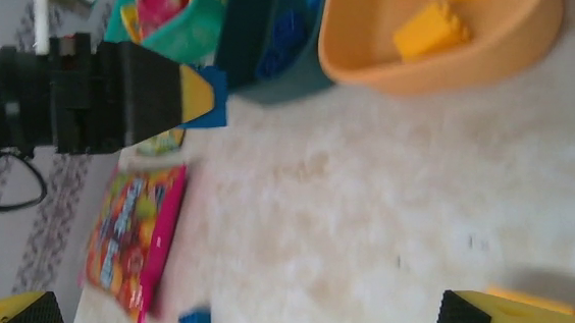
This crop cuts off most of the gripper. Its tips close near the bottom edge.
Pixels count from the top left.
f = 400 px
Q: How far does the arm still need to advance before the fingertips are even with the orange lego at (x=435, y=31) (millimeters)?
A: 229 millimeters
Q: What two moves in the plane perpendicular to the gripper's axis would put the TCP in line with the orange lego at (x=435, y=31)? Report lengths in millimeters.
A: right: 135 millimeters and up: 32 millimeters
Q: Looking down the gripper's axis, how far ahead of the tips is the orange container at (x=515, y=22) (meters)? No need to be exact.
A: 0.15 meters
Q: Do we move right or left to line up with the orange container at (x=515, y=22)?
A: right
